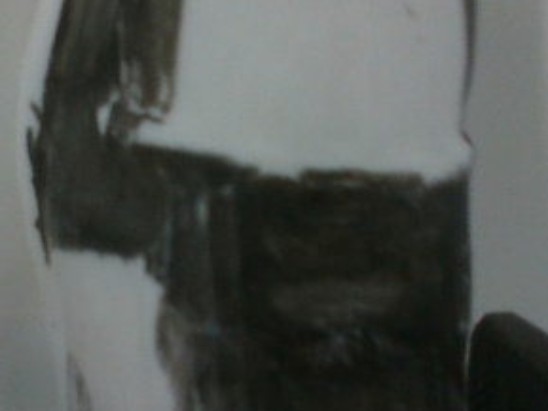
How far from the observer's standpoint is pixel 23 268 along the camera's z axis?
0.124 meters

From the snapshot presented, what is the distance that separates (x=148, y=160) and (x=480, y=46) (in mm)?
74

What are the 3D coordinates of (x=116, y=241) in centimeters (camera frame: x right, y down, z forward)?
(-1.7, 0.4, 9.2)

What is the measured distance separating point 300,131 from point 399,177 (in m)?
0.012

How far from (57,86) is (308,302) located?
0.126 ft

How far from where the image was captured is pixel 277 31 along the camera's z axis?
0.289 feet

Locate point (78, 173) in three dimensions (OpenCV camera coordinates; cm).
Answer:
(-2.2, -0.4, 9.5)

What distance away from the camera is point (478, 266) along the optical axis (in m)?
0.157

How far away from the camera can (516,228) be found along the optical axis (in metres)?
0.158

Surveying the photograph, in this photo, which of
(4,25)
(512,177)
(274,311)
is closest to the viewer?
(274,311)

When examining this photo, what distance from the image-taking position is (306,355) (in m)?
0.088

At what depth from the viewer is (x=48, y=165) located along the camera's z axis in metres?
0.101

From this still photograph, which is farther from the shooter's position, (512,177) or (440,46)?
(512,177)

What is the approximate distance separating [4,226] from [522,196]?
89 mm

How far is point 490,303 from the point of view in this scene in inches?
6.30

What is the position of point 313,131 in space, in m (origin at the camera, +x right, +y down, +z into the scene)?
(0.004, -0.008, 0.089)

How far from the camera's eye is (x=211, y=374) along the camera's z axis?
0.088 meters

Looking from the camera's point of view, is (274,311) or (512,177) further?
(512,177)

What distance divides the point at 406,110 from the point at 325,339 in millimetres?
26

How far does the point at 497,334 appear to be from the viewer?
0.115 m

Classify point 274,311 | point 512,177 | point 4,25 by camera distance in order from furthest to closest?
point 512,177 > point 4,25 > point 274,311

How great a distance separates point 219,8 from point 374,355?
0.039m
